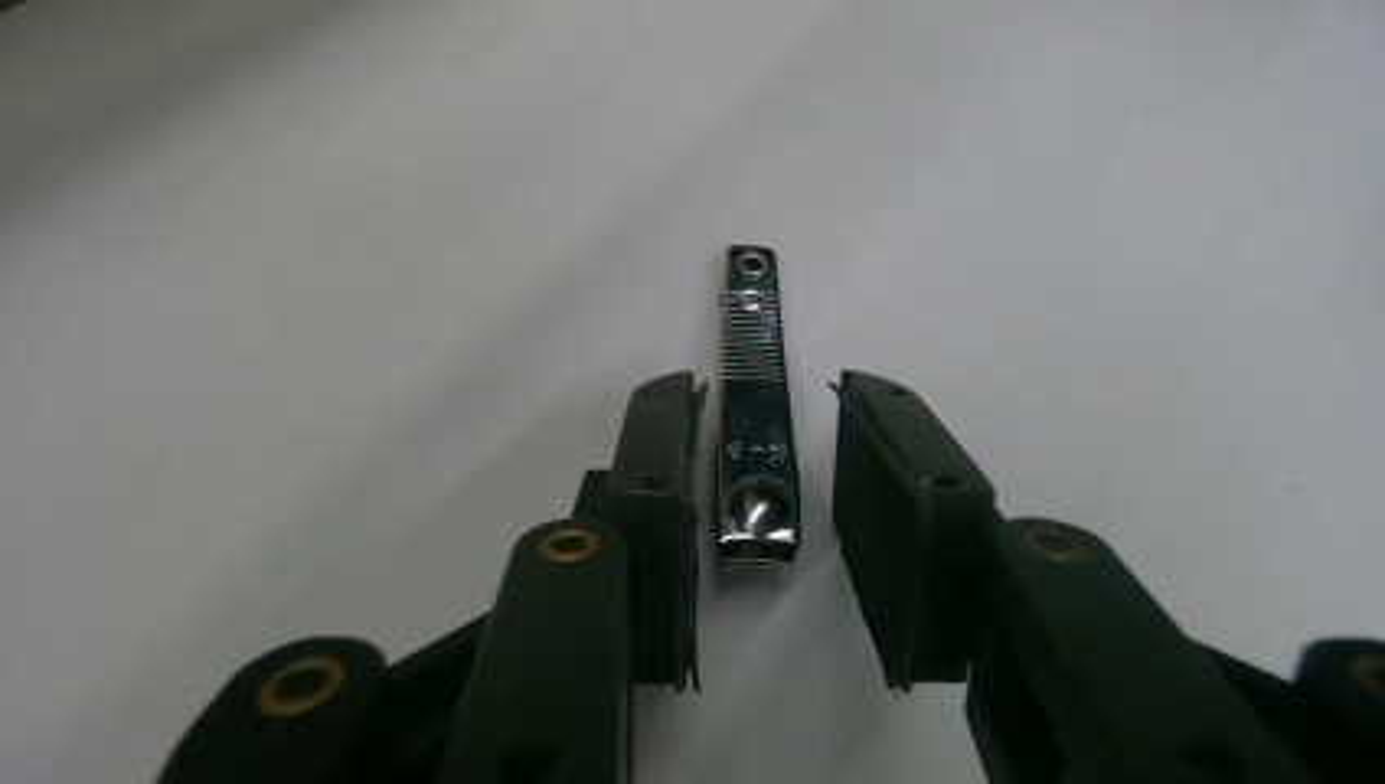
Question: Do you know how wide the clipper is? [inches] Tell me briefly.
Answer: Probably around 0.4 inches.

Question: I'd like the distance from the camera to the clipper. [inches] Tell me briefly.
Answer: Somewhere near 4.1 inches.

